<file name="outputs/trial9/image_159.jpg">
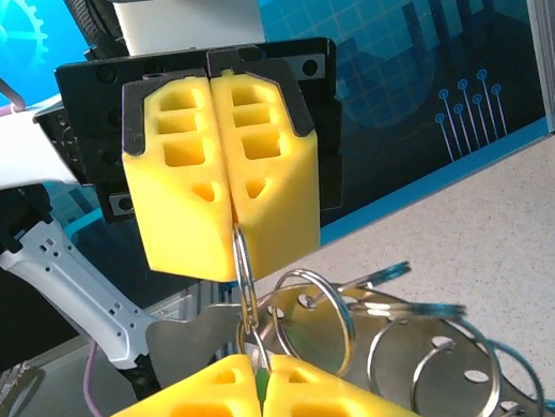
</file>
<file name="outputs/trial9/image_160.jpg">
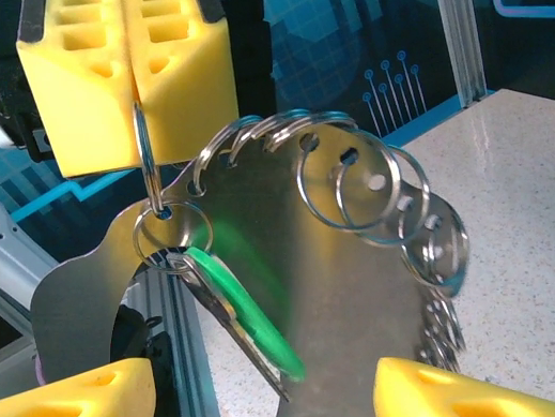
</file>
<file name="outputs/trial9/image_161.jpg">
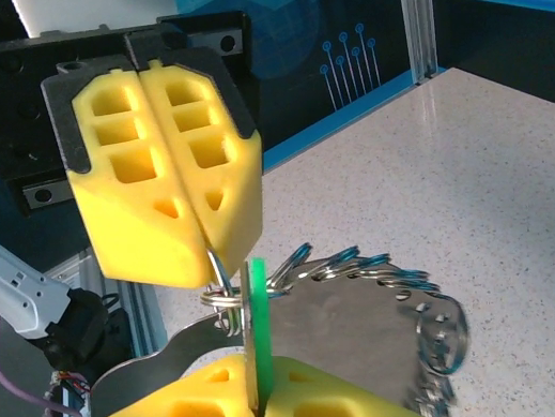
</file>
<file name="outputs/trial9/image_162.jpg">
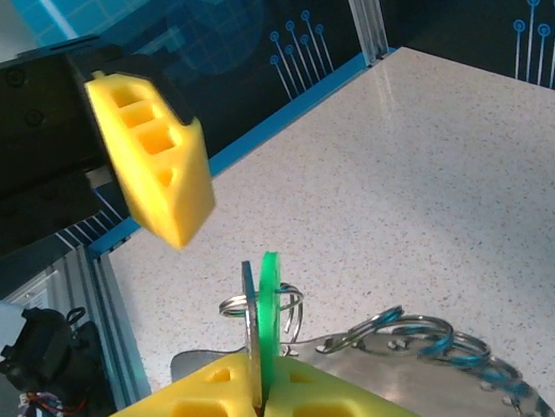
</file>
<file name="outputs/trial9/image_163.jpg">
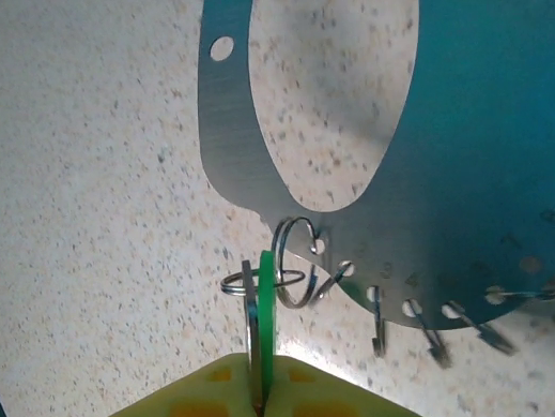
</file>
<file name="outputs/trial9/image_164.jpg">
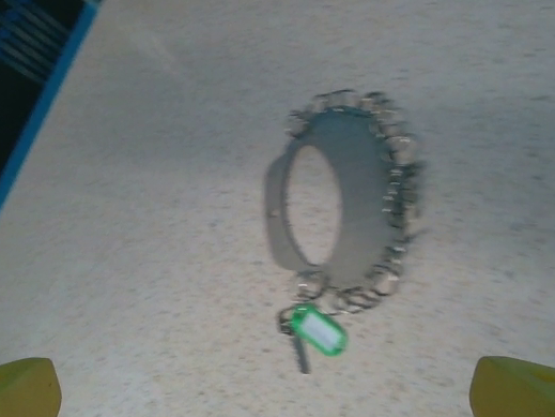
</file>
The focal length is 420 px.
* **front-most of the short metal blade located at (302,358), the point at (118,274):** The short metal blade located at (302,358)
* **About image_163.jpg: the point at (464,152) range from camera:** 12.6 cm
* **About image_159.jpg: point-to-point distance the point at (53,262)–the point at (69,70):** 37.1 cm
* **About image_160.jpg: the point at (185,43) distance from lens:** 9.7 cm
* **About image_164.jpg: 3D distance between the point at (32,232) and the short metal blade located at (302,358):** 46.0 cm
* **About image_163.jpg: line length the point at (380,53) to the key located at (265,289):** 10.8 cm
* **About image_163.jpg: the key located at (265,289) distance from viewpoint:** 7.0 cm
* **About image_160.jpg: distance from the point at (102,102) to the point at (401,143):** 81.9 cm
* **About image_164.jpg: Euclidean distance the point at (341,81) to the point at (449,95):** 10.1 cm
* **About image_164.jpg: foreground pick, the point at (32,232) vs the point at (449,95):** The point at (449,95)
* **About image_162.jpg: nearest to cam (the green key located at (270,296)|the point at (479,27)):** The green key located at (270,296)
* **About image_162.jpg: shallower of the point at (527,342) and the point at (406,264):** The point at (527,342)
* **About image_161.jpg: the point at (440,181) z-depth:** 64.3 cm
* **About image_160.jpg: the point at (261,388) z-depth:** 51.4 cm
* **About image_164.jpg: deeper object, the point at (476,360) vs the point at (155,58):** The point at (155,58)
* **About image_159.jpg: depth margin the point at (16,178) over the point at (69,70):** 20.3 cm
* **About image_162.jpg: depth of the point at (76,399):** 52.5 cm
